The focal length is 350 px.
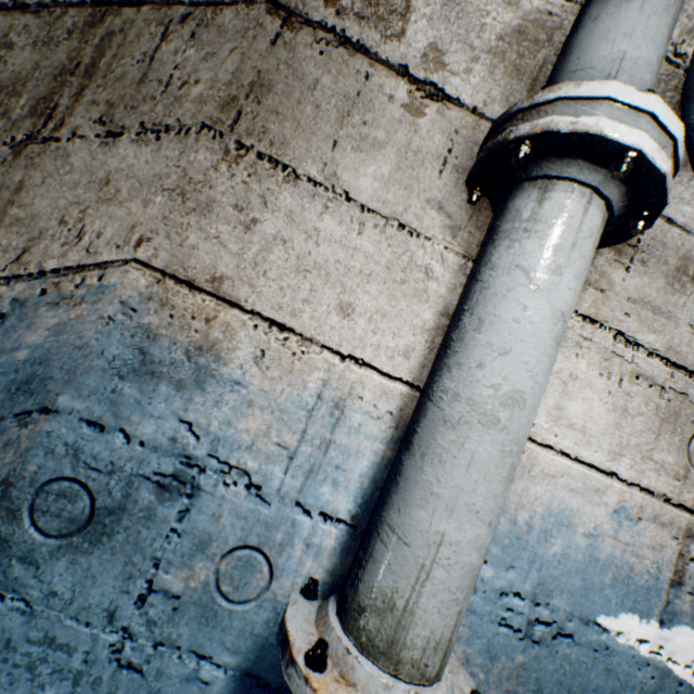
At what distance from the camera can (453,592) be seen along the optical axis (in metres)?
0.58

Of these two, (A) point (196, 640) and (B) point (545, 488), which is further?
(B) point (545, 488)

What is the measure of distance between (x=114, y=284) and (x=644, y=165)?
1019 millimetres

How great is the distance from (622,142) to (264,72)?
74 cm

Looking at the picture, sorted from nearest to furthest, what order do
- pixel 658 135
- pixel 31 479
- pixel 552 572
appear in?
pixel 658 135 → pixel 31 479 → pixel 552 572

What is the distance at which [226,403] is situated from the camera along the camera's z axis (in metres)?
0.73

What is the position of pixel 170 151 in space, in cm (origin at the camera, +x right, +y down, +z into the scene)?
(-38, -42, 75)

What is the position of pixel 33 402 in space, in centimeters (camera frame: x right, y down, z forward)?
(-61, 11, 68)

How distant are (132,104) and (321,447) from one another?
840 millimetres

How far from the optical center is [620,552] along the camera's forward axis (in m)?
0.84

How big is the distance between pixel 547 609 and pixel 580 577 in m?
0.11

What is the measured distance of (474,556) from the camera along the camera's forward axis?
590 mm

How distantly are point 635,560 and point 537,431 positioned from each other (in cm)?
40

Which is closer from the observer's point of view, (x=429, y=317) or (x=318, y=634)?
(x=318, y=634)

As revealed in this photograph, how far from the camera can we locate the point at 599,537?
32.7 inches

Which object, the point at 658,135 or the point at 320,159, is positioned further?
the point at 320,159

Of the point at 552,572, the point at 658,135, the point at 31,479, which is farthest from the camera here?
the point at 552,572

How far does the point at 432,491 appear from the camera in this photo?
1.97 ft

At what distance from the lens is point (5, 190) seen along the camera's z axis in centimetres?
70

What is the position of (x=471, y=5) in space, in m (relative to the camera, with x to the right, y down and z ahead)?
(0.29, -0.80, 0.82)

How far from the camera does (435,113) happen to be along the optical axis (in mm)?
832

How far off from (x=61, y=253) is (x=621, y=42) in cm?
122

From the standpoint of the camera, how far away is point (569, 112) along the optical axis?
2.04ft
